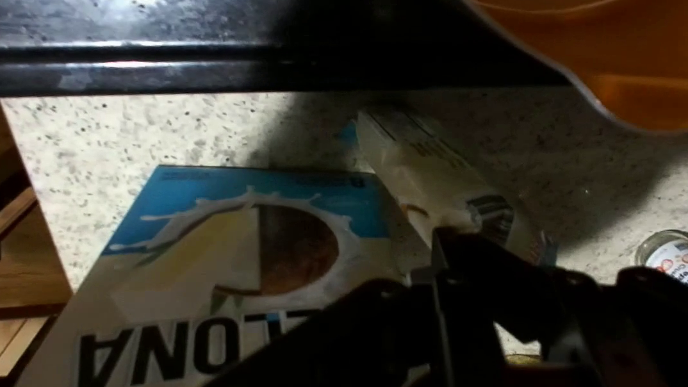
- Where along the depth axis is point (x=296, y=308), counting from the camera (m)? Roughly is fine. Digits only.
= 0.19
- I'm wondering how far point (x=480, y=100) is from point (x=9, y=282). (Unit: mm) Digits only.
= 1549
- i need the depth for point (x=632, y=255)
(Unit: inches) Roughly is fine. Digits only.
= 15
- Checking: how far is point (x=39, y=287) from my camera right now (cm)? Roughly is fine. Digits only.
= 142
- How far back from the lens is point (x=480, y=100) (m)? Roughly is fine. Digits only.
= 0.31
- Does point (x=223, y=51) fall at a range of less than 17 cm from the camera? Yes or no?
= no
